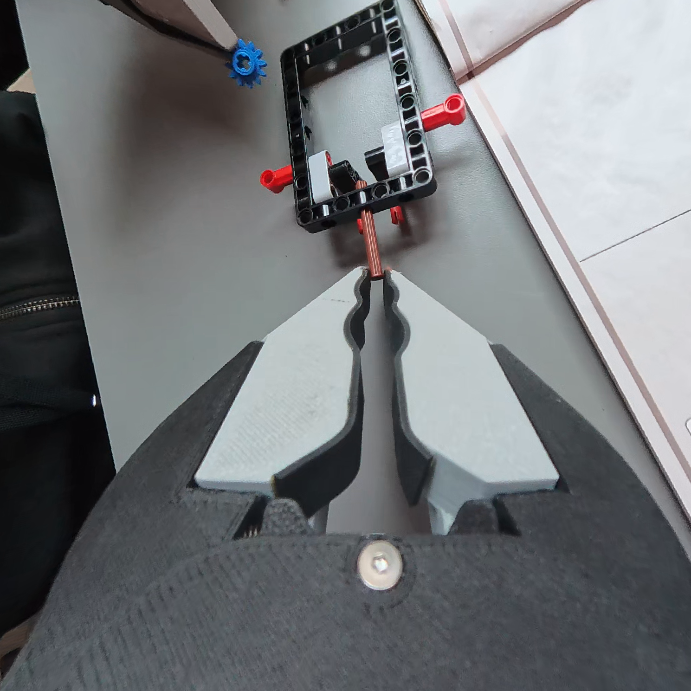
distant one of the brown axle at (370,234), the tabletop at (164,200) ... tabletop
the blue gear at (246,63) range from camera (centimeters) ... 12.4
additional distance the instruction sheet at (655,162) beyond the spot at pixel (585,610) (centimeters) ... 6.5
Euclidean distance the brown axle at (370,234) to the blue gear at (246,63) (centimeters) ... 7.3
